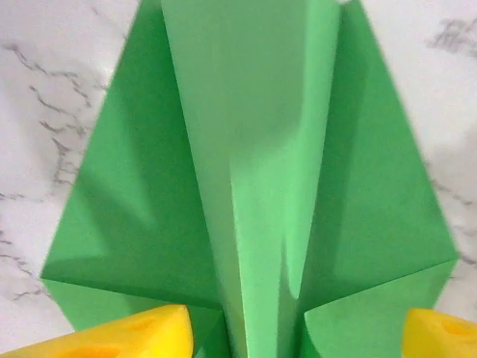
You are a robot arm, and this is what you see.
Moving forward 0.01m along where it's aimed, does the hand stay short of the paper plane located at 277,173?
yes

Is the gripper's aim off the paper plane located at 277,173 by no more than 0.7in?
no

